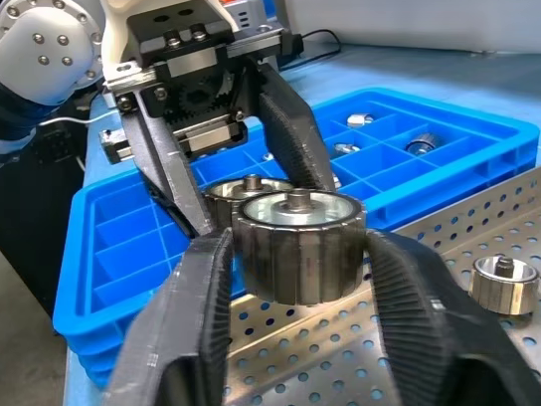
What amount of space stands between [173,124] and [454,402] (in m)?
0.13

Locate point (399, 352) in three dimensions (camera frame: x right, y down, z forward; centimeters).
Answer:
(2.5, 2.9, 7.6)

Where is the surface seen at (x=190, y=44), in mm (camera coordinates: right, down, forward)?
(-28, -56, 137)

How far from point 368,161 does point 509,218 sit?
0.416ft

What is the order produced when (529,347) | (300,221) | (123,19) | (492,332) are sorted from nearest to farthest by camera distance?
1. (492,332)
2. (300,221)
3. (123,19)
4. (529,347)

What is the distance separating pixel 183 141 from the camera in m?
0.16

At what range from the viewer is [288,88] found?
15.8 centimetres

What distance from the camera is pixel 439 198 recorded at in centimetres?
27.5

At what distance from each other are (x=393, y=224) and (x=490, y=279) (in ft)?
0.21

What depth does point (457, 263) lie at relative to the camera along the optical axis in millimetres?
269

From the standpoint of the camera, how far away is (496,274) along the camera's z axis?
9.17 inches

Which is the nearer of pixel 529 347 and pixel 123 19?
pixel 123 19

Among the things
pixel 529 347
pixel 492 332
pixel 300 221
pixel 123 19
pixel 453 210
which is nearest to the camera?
pixel 492 332

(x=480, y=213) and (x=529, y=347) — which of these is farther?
(x=480, y=213)

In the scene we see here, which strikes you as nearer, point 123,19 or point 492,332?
point 492,332

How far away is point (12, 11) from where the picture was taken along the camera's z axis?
190mm

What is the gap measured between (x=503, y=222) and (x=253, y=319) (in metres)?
0.20

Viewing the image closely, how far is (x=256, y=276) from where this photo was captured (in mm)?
100

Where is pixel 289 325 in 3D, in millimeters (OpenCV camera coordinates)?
(12, 78, 246)

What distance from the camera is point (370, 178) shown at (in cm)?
32.4

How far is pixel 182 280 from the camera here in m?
0.07

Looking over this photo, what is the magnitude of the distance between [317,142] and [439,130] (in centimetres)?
27.5

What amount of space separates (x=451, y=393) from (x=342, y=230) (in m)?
0.04
